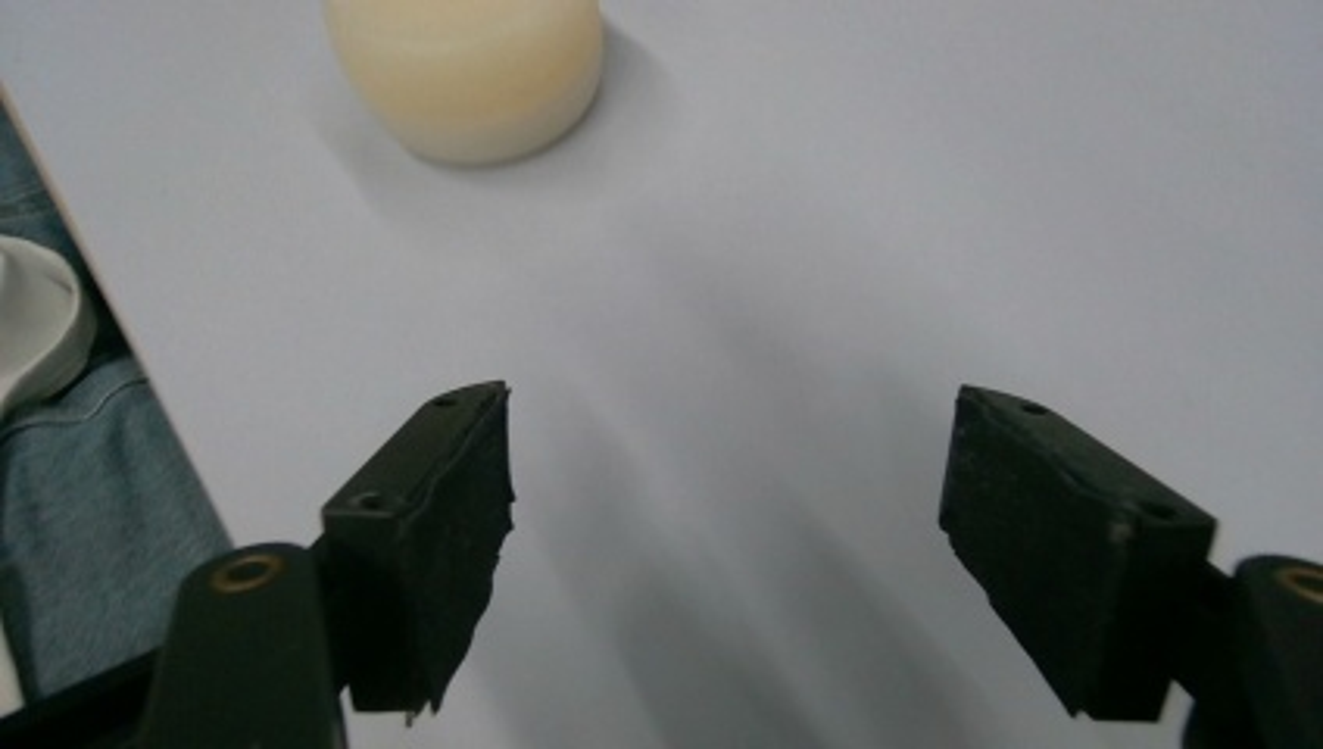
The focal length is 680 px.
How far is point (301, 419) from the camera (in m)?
0.14
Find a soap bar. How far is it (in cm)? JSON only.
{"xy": [466, 63], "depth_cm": 14.9}
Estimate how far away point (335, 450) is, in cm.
14.2
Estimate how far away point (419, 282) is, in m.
0.16
